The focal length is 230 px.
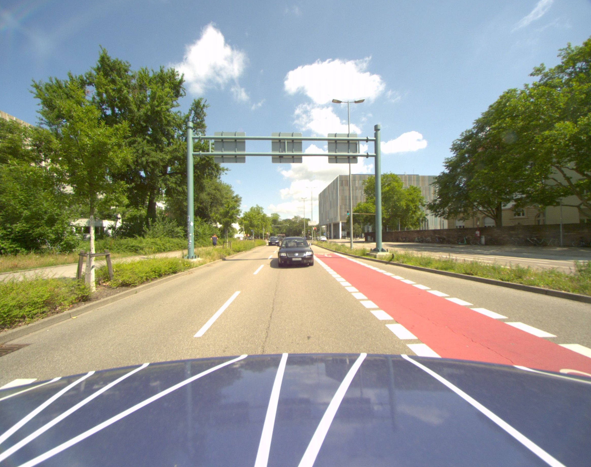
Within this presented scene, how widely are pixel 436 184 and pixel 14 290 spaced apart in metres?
38.1

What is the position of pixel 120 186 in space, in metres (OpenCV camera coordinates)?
(-5.22, -1.40, 6.67)

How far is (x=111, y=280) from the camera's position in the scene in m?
6.43

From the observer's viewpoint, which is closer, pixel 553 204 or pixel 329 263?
pixel 329 263

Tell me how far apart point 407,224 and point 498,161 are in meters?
30.5

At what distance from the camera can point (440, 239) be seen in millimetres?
35829

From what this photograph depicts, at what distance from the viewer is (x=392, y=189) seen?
165ft

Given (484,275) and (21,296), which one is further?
(484,275)

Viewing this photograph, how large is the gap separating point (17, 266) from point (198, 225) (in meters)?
19.1

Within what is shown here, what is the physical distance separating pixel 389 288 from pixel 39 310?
27.0 ft

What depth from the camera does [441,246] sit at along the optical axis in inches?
1227

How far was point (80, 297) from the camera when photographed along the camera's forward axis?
16.9 ft

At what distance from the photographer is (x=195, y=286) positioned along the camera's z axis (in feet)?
25.7

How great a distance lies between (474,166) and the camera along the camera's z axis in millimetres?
27730

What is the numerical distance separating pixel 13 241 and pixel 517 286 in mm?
21885

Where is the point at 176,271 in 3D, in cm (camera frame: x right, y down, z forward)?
(-493, 156, 927)

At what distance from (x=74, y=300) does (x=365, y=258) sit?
12.6 metres

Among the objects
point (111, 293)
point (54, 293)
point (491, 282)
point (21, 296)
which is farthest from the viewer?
point (491, 282)

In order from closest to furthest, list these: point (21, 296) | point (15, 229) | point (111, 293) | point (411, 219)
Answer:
point (21, 296), point (111, 293), point (15, 229), point (411, 219)

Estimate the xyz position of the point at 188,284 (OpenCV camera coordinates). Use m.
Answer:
(-3.97, 1.86, 8.32)

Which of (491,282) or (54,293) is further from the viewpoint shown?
(491,282)

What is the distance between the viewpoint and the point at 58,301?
187 inches

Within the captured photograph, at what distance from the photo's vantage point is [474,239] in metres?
31.7
